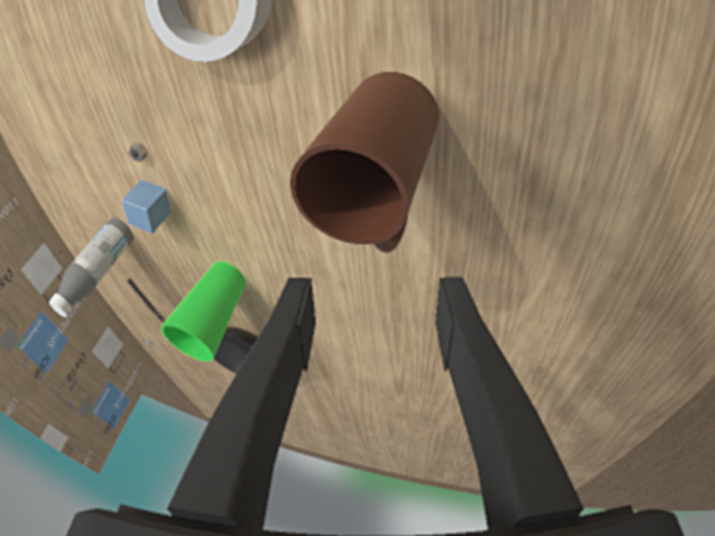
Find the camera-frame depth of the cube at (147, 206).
Roughly 41.0 cm.

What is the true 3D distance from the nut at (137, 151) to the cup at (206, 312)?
Roughly 19.7 cm.

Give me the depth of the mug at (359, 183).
Roughly 27.9 cm.

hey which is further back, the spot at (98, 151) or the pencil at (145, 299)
The pencil at (145, 299).

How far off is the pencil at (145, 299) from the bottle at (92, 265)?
Roughly 20.5 cm.

